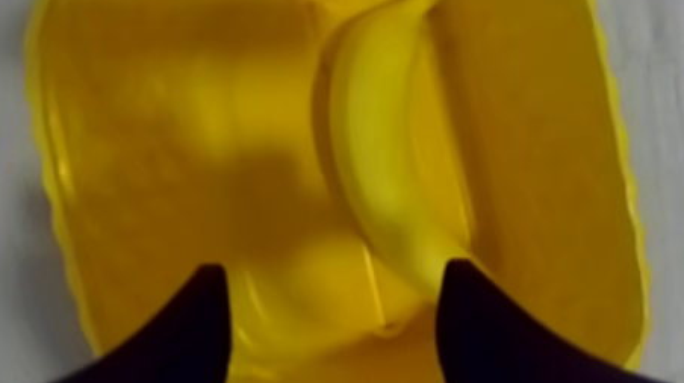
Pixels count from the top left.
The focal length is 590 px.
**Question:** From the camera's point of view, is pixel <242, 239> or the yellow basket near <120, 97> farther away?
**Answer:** That would be pixel <242, 239>.

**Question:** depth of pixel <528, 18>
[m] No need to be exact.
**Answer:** 0.20 m or so.

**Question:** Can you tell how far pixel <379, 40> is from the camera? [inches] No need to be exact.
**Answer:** Looks like 11 in.

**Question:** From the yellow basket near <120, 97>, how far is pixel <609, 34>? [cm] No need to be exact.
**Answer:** 24 cm or so.

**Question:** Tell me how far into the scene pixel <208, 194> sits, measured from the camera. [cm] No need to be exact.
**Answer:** Roughly 27 cm.

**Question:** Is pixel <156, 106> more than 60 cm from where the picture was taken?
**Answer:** No

